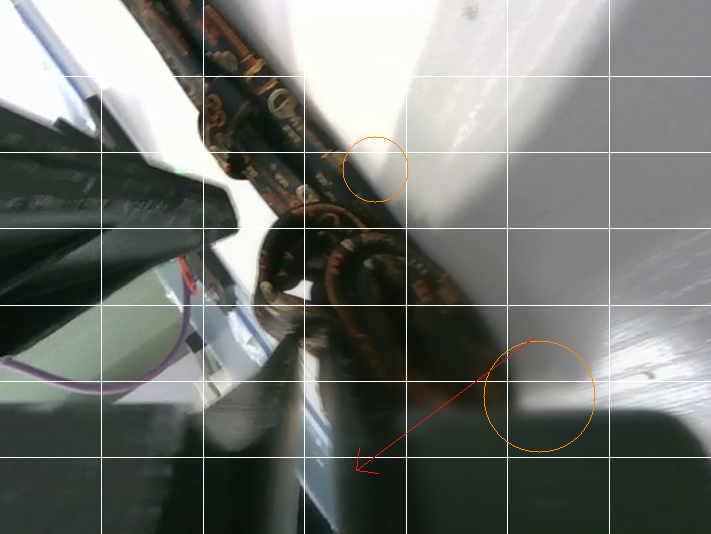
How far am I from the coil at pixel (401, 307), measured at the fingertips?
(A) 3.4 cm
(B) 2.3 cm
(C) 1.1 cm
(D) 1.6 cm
A
